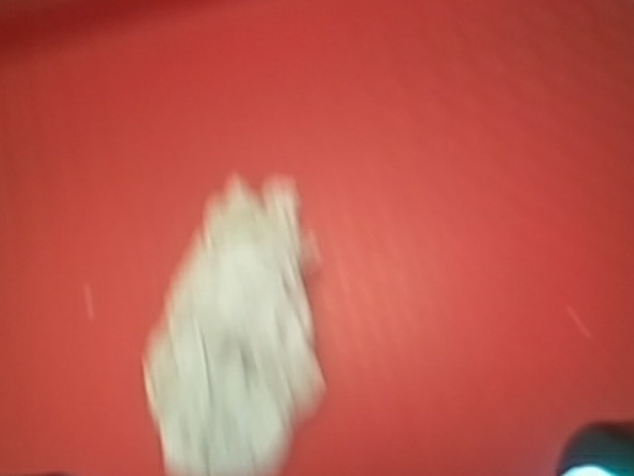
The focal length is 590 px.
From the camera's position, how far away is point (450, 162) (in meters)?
0.191

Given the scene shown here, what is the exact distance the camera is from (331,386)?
17.8 centimetres

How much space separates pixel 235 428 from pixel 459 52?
142 millimetres

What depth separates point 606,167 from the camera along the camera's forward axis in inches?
7.42

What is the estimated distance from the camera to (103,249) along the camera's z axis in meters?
0.191

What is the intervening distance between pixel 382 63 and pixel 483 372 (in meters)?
0.106

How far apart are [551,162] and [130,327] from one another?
14.5cm

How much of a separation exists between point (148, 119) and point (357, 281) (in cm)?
8.8

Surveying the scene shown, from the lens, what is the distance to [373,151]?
7.61 inches

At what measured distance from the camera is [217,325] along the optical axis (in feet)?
0.602

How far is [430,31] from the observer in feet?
0.659

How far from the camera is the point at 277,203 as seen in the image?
19.1 centimetres

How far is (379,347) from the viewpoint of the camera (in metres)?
0.180

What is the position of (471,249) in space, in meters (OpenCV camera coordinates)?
(0.049, 0.003, 0.185)

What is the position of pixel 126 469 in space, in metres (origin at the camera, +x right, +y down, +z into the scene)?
(-0.059, 0.071, 0.176)

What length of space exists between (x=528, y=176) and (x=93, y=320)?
0.147 meters

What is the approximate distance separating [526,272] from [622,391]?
0.048 m

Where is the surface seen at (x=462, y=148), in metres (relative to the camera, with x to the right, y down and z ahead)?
(0.047, -0.029, 0.192)
